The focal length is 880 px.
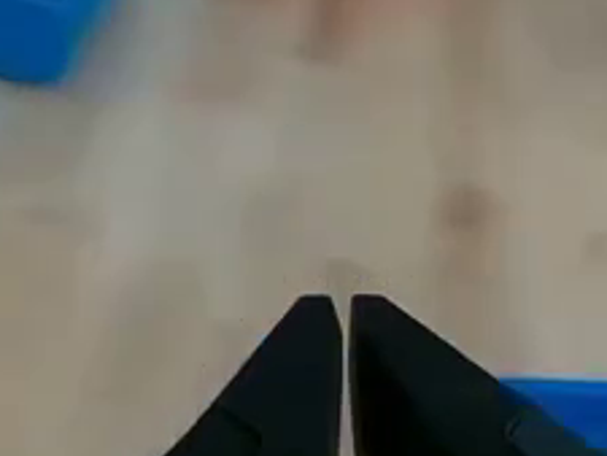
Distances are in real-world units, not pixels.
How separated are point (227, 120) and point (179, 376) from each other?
0.142 metres

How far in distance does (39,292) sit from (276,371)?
0.845 feet

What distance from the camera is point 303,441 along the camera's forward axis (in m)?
0.071

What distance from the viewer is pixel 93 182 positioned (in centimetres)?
36.6

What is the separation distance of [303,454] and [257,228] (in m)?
0.301

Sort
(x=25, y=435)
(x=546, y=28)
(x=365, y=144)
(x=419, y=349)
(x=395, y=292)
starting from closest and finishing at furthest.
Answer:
(x=419, y=349) → (x=25, y=435) → (x=395, y=292) → (x=365, y=144) → (x=546, y=28)

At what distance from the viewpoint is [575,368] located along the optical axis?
1.161 ft

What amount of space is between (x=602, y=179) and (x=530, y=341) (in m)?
0.120

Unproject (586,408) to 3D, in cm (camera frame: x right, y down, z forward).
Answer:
(8.2, 5.2, 26.0)

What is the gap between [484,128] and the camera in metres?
0.448

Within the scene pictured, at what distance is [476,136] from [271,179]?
0.378 feet

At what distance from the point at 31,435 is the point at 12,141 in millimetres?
139

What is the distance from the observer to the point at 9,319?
31.3 centimetres

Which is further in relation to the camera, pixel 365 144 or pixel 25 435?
pixel 365 144

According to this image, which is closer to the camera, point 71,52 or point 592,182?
point 71,52

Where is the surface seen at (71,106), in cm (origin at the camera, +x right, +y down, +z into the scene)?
(-10.5, -5.5, 39.5)

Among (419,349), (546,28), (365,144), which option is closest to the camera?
(419,349)

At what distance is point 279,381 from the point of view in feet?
0.267

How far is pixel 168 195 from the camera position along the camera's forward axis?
369 mm

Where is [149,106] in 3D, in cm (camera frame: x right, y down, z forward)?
(-7.1, -5.6, 40.4)

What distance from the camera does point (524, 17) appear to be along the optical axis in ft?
1.742

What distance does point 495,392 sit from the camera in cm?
8.1

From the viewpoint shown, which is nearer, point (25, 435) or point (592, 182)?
point (25, 435)
